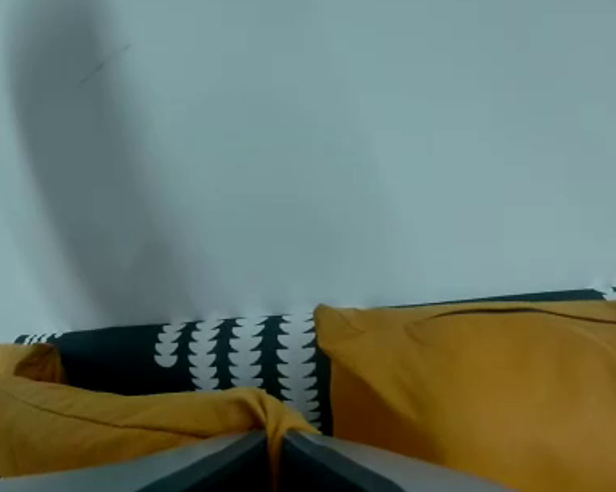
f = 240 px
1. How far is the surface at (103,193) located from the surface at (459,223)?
43.6 centimeters
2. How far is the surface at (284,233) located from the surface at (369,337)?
15.6 centimeters
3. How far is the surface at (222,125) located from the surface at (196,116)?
3.1 centimeters
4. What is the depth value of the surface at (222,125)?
23.7 centimeters
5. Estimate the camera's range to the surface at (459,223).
25.2 centimeters
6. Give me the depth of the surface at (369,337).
15.5 centimeters
